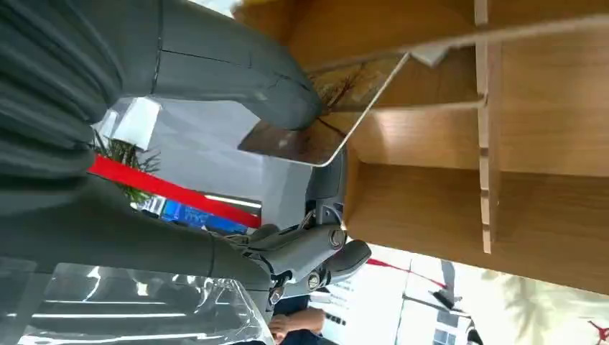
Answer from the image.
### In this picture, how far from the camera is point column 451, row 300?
About 3.028m

